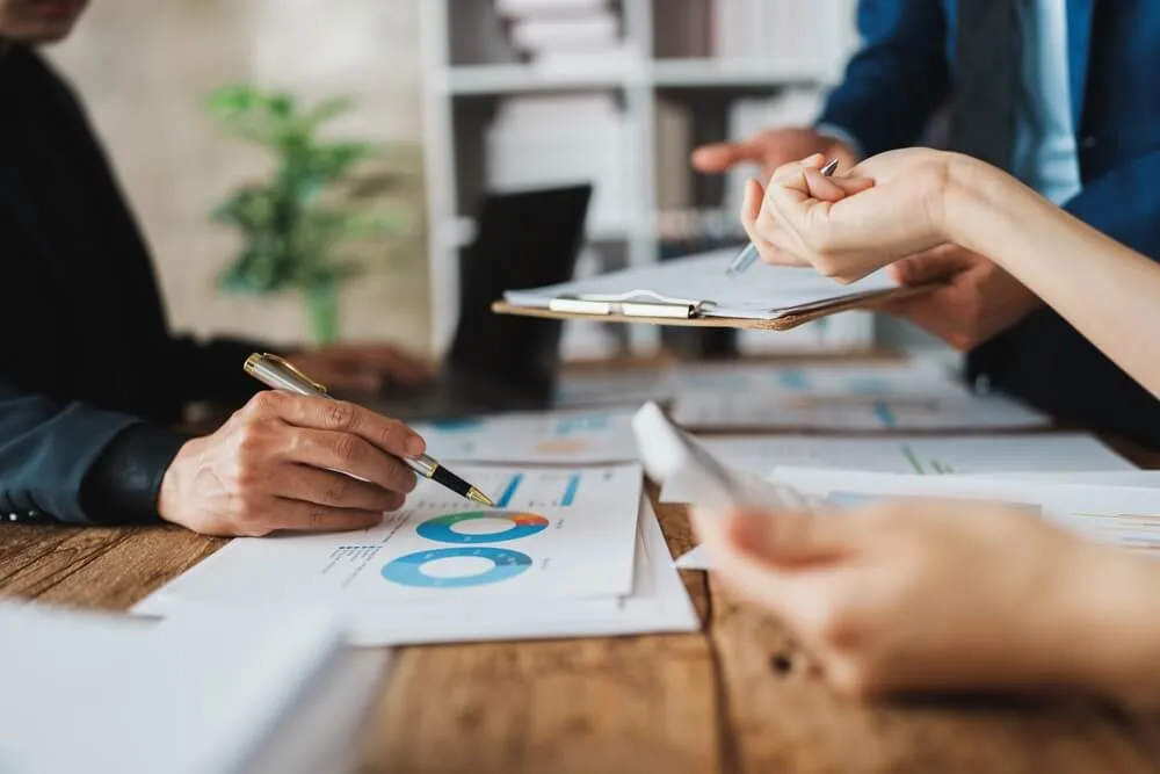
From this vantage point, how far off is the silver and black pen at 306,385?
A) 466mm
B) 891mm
B) 891mm

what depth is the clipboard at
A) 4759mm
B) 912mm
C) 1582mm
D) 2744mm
B) 912mm

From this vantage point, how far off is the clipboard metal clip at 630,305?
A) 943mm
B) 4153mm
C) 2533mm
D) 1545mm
A) 943mm

